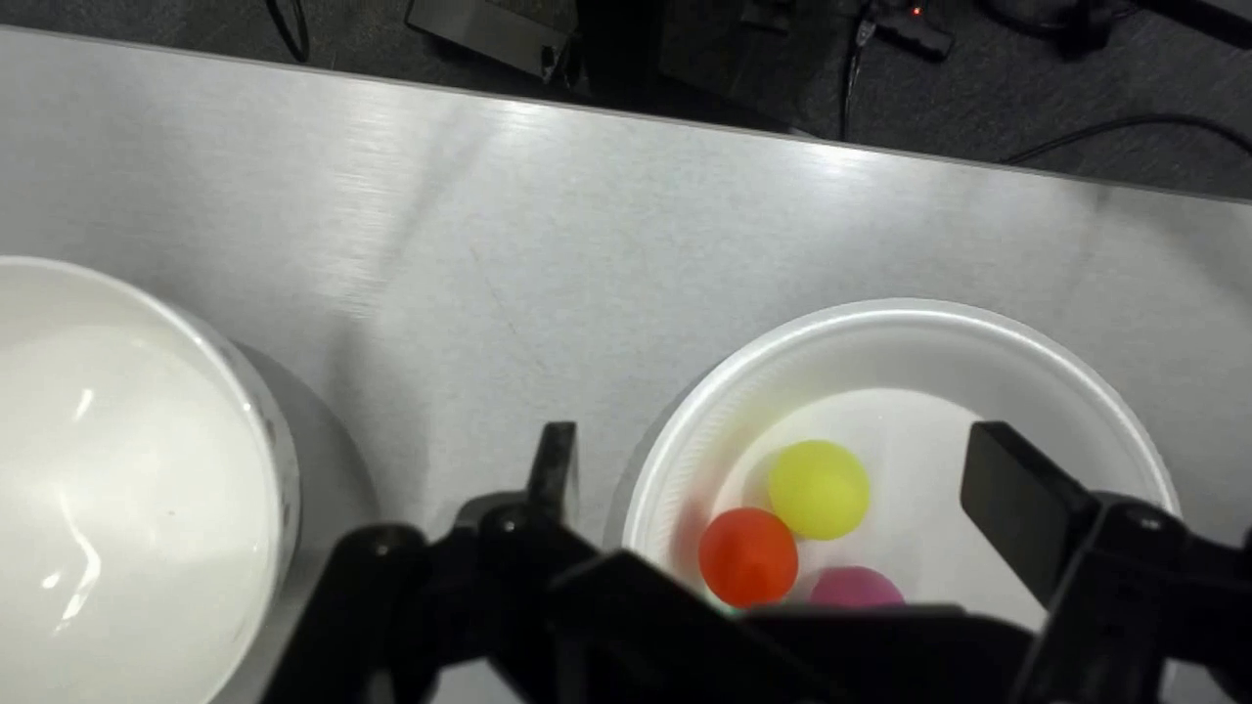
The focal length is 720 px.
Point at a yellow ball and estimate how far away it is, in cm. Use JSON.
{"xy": [821, 489], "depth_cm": 27.6}
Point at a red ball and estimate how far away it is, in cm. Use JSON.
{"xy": [748, 557], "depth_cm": 27.0}
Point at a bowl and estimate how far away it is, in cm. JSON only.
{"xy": [118, 469], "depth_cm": 30.1}
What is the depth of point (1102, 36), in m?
1.01
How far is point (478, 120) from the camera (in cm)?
30.7
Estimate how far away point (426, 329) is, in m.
0.31
